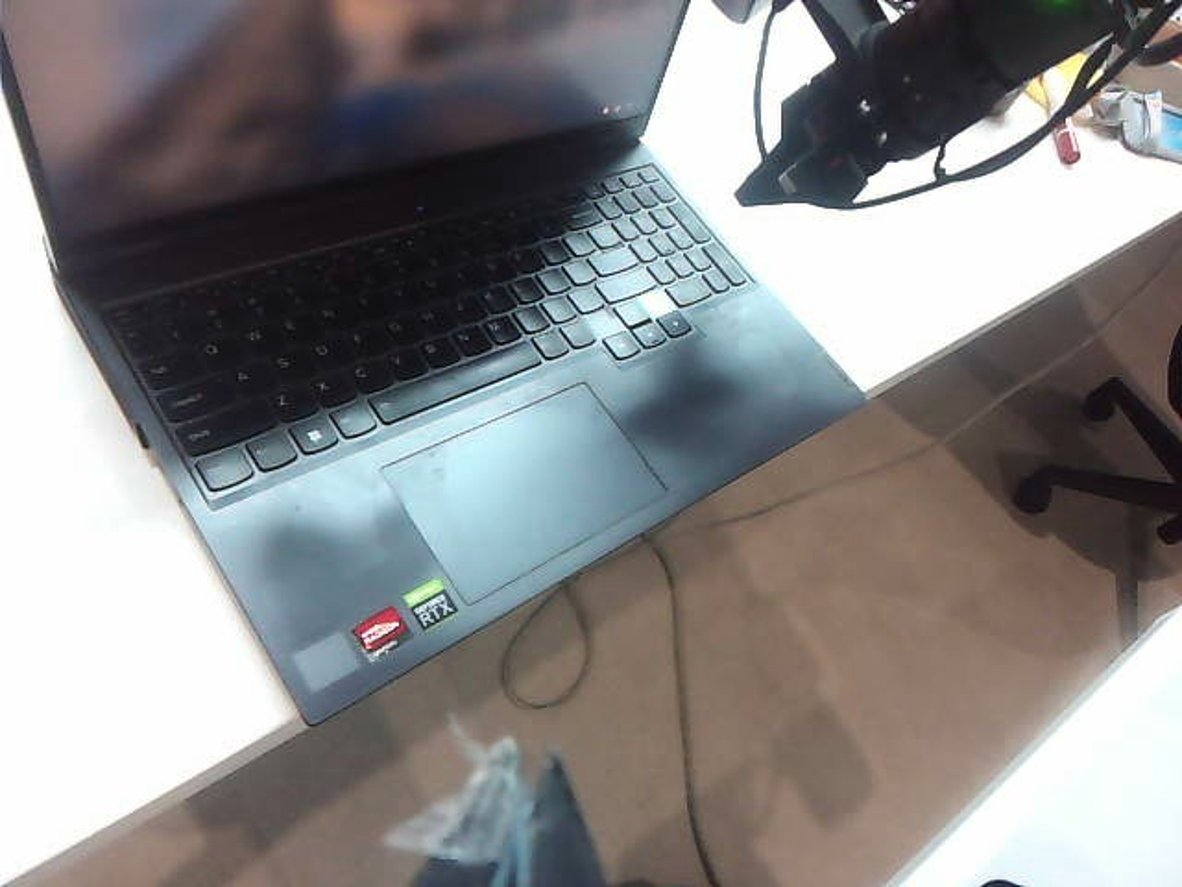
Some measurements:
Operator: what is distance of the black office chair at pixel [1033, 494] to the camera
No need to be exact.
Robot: 63 inches or so.
